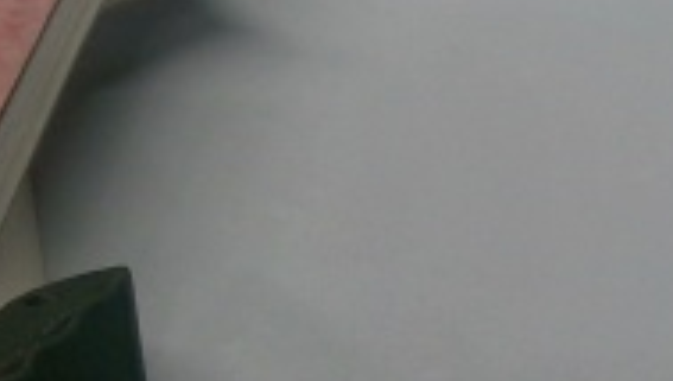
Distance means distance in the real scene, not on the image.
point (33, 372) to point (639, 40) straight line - 9.9 cm
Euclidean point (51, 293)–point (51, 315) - 0.6 cm
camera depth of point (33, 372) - 6.8 cm
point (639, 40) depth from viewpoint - 12.1 cm
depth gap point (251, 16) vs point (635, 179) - 2.4 cm
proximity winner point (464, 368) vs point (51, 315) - point (51, 315)
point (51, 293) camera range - 8.1 cm
